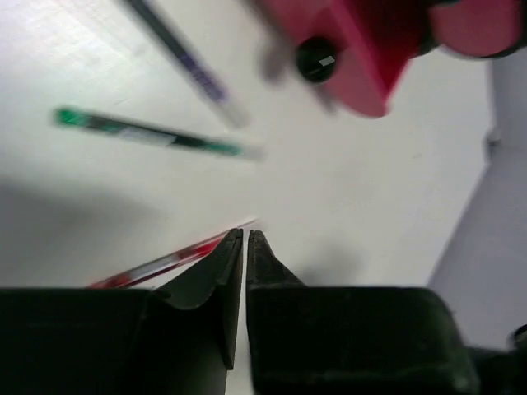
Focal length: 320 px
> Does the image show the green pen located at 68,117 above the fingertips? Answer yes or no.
yes
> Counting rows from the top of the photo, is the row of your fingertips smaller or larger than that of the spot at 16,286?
smaller
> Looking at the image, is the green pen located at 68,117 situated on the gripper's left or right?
left
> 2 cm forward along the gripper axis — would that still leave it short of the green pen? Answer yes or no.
yes
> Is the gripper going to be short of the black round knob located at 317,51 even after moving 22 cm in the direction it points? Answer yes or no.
no
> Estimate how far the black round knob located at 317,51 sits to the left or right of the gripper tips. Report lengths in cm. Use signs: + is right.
4.3
